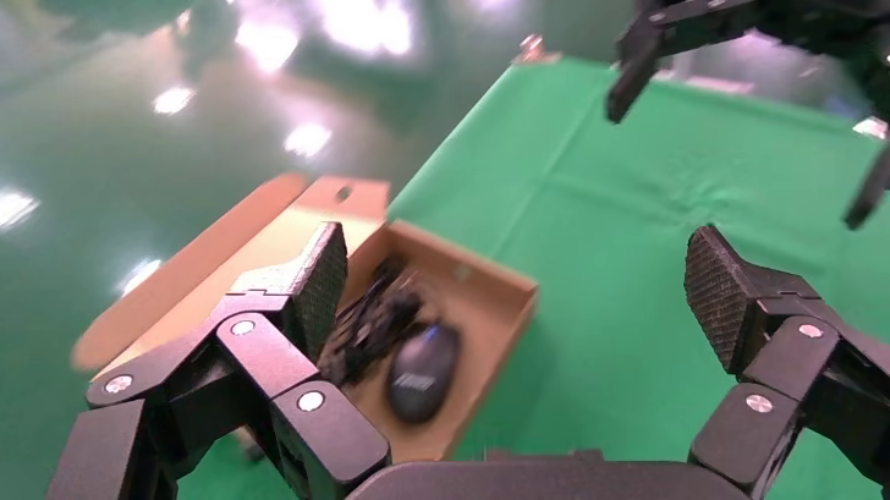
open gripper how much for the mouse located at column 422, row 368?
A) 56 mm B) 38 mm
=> A
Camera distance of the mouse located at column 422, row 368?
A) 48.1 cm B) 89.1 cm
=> A
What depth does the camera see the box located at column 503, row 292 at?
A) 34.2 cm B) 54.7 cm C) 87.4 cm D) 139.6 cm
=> B
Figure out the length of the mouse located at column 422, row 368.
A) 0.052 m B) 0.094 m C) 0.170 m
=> B
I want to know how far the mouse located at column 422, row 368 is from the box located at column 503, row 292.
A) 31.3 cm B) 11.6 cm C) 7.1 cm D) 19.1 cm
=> B
